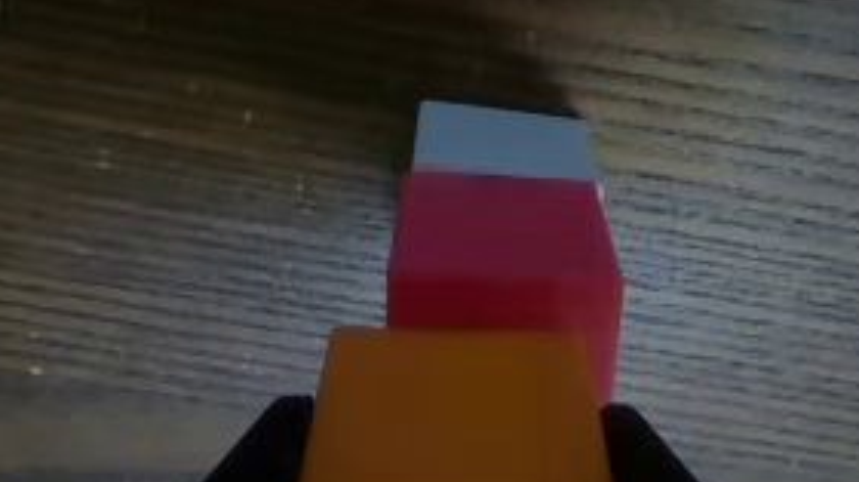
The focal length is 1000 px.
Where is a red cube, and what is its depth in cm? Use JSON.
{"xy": [510, 277], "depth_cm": 10.9}
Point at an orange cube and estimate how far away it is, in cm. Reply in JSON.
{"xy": [449, 458], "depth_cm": 8.1}
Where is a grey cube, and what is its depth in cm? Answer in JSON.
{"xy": [510, 142], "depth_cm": 14.4}
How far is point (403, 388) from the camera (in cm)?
8.9
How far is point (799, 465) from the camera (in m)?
0.175
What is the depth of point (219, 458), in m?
0.082
